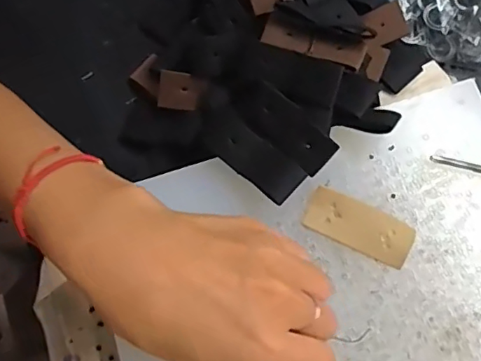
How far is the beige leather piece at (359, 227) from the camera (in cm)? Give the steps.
Endpoints: (308, 201), (411, 250)
Real size: about 6.7 cm
Size in pixels = sqrt((411 - 308)^2 + (250 - 201)^2) = 114 px
Focal length: about 520 px
Distance from the camera = focal length * real size / size in pixels = 520 * 6.7 / 114 = 30.6 cm
